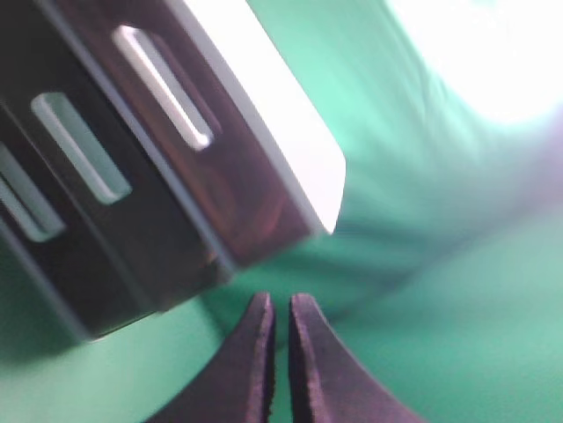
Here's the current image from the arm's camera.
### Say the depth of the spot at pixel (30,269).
Seen from the camera, the spot at pixel (30,269) lies at a depth of 44.9 centimeters.

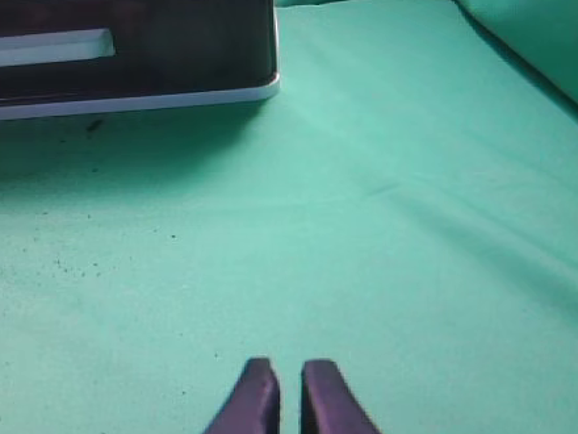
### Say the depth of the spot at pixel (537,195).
Seen from the camera, the spot at pixel (537,195) lies at a depth of 39.8 centimeters.

